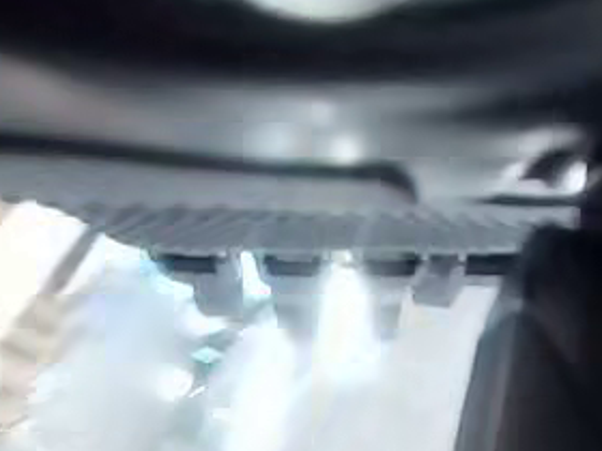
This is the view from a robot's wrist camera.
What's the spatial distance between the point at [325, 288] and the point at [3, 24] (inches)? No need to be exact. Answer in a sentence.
I'd say 3 inches.

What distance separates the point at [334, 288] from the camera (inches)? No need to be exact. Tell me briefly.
Estimated at 4 inches.

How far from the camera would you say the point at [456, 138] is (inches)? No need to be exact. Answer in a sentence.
It's roughly 2 inches from the lens.

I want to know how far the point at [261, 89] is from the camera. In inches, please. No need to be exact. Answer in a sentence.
I'd estimate 2 inches.

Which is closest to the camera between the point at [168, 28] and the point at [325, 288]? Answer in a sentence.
The closer one is the point at [168, 28].

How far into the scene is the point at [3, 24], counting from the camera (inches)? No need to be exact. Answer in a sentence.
It's about 2 inches away.

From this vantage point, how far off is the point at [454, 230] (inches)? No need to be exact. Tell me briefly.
Roughly 3 inches from the viewpoint.

